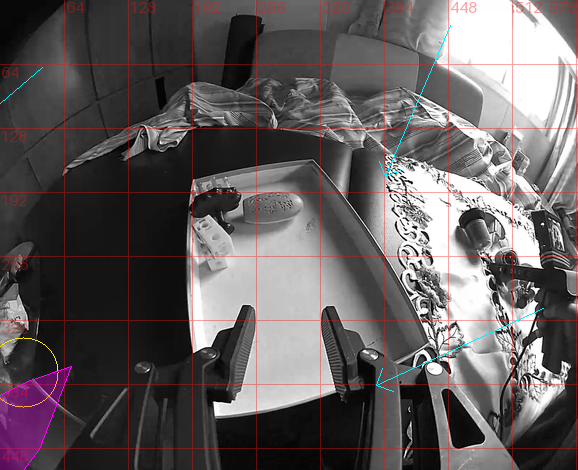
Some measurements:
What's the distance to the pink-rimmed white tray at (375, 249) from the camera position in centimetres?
22.3 cm.
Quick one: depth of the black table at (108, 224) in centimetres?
28.2 cm.
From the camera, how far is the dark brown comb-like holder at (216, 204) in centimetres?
24.4 cm.
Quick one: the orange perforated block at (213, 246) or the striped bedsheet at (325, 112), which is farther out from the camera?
The striped bedsheet.
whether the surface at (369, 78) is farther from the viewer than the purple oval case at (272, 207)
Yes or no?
Yes.
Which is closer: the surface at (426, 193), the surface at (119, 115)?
The surface at (426, 193).
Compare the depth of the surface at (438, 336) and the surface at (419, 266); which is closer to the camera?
The surface at (438, 336).
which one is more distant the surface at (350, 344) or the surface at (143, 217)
The surface at (143, 217).
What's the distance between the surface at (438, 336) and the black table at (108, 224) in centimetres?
49.5 cm.
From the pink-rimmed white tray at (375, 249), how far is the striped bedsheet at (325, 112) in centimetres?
56.3 cm.
